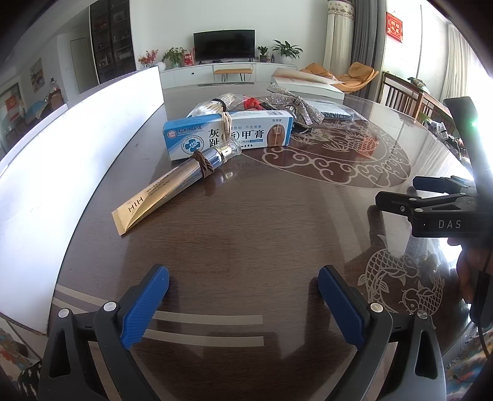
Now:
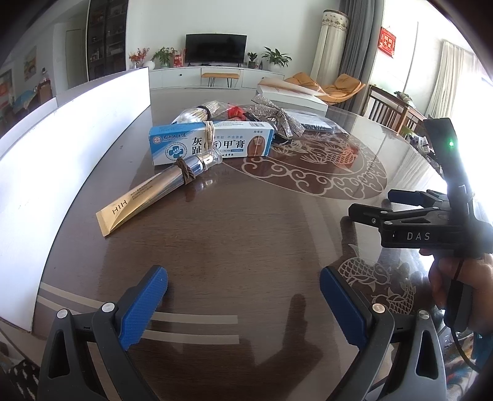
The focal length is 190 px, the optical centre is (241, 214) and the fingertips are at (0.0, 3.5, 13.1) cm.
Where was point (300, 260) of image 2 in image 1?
[328, 254]
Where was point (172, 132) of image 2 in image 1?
[187, 125]
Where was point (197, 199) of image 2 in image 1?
[217, 193]
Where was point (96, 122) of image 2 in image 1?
[109, 122]
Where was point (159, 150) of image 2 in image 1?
[175, 144]
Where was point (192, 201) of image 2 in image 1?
[212, 195]
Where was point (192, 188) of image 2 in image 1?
[212, 182]
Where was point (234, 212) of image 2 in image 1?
[256, 204]
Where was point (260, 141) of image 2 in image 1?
[280, 130]
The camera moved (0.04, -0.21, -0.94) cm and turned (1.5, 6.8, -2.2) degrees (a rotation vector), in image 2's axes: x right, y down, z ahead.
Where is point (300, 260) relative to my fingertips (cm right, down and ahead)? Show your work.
In image 1: (328, 254)
Lens distortion: small
Corrected for the turn = (328, 254) rotated by (-1.5, -6.8, 2.2) degrees = (301, 260)
Parallax in x = 301 - 300 = 1 px, too small to triangulate
Depth ≈ 14.4 cm
Right of the camera ≈ 4.7 cm
Down from the camera ≈ 3.7 cm
From the fingertips = (right, down, depth) - fingertips = (4.7, 3.7, 14.4) - (0.0, 3.5, 13.1) = (4.7, 0.2, 1.3) cm
Between the fingers? maybe
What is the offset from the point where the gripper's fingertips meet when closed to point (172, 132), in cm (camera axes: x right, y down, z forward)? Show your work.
In image 1: (187, 125)
Lens distortion: too large to triangulate
Depth ≈ 17.5 cm
Right of the camera ≈ -7.2 cm
Down from the camera ≈ -8.5 cm
From the fingertips = (right, down, depth) - fingertips = (-7.2, -8.5, 17.5) - (0.0, 3.5, 13.1) = (-7.2, -12.0, 4.4) cm
Between the fingers? no
